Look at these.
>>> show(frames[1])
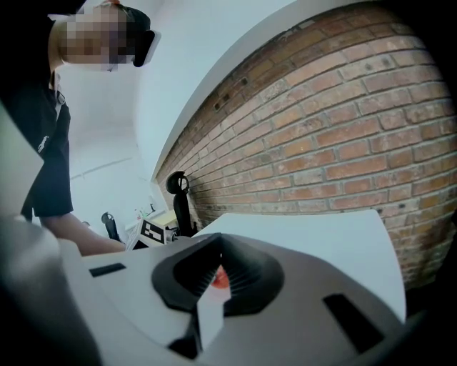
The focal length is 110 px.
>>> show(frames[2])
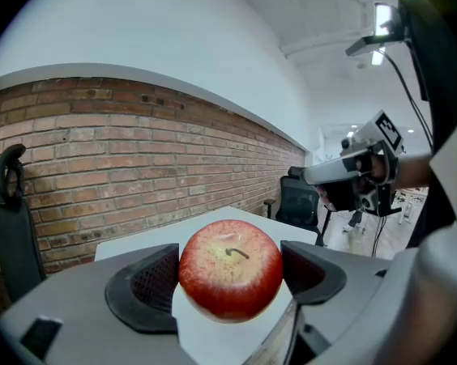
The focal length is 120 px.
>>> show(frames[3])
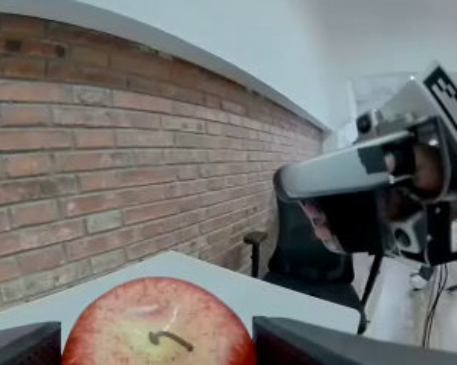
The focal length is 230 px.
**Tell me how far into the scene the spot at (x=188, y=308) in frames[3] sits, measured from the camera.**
2.7 in

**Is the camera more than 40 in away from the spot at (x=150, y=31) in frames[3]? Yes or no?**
no

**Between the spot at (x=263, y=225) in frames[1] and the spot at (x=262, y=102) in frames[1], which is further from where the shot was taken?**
the spot at (x=263, y=225) in frames[1]

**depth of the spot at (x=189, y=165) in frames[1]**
34.9 in

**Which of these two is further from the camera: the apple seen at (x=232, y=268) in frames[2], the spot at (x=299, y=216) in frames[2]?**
the spot at (x=299, y=216) in frames[2]

